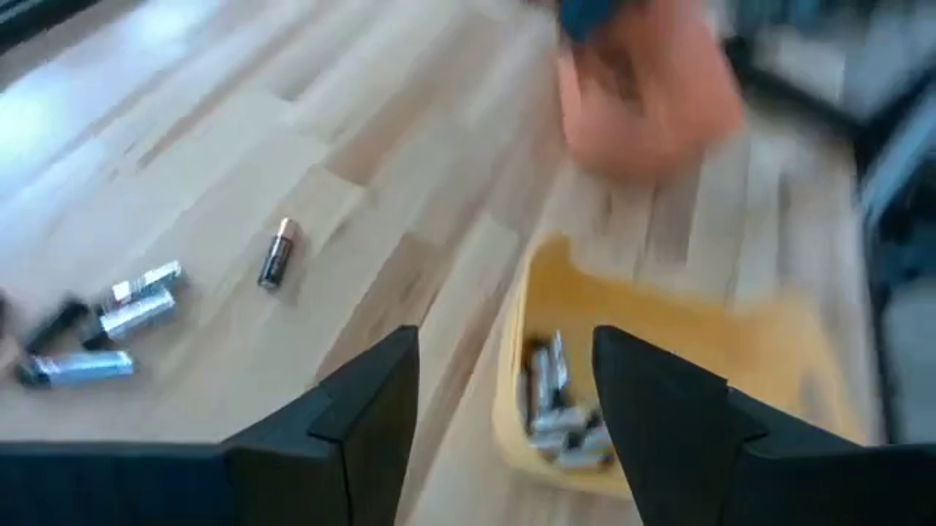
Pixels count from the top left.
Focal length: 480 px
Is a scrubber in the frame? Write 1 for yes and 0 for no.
0
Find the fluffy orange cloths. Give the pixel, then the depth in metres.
I can't spot any fluffy orange cloths.
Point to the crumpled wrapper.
I can't answer that: there isn't a crumpled wrapper in the photo.
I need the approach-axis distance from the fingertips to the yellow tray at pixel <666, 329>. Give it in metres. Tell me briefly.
The yellow tray at pixel <666, 329>: 0.226 m.
